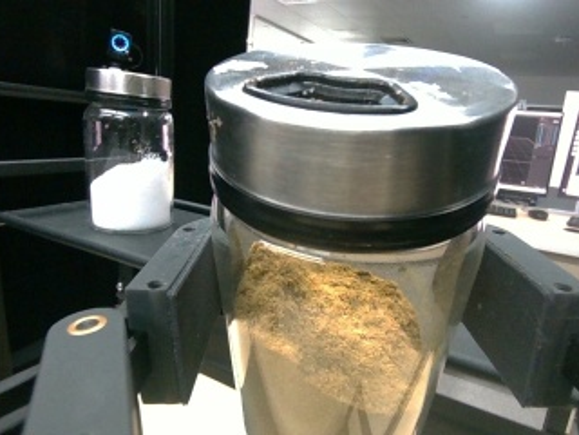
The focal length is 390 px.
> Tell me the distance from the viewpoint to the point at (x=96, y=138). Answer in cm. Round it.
24
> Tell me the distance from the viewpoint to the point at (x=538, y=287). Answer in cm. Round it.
7
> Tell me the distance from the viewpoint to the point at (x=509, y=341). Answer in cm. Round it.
8
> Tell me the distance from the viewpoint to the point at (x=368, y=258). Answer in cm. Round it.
7
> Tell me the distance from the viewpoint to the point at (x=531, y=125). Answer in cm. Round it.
185
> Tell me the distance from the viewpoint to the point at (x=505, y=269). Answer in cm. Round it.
8
